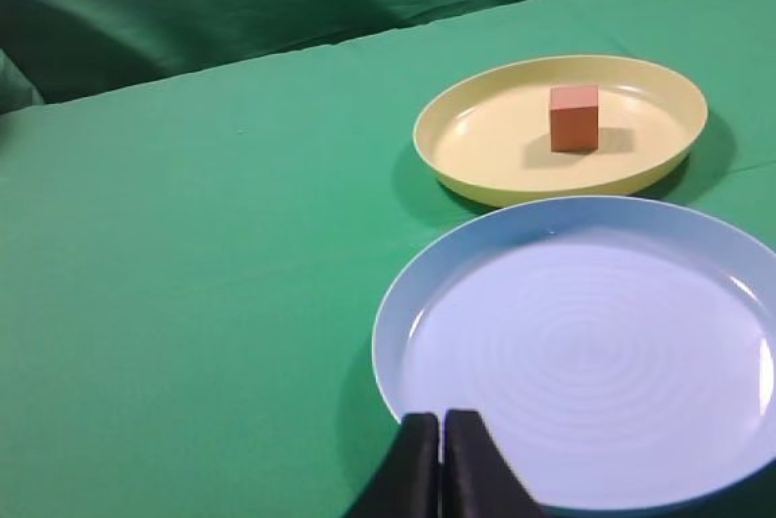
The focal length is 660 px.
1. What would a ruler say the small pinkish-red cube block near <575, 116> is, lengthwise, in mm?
around 47 millimeters
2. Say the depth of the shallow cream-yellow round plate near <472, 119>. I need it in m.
Estimated at 0.515 meters.
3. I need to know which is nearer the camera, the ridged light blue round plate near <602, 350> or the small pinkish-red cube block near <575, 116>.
The ridged light blue round plate.
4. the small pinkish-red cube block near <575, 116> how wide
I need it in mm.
The small pinkish-red cube block near <575, 116>: about 31 millimeters.
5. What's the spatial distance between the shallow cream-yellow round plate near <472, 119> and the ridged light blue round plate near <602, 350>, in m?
Somewhere around 0.260 meters.
